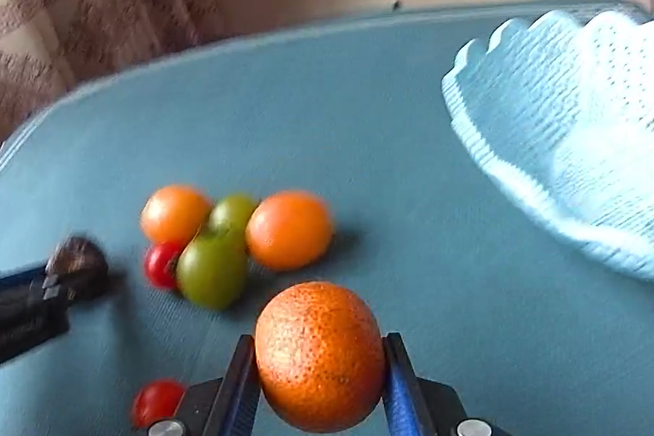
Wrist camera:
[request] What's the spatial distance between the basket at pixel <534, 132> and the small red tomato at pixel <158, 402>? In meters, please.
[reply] Around 0.241 m
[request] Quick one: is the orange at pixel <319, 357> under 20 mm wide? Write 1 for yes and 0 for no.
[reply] 0
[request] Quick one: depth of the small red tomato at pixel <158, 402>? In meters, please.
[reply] Around 0.164 m
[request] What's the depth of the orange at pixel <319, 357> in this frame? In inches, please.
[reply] Around 4.0 in
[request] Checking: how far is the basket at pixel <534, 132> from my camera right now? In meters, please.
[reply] Around 0.235 m
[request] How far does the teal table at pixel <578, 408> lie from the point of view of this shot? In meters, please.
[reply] Around 0.138 m
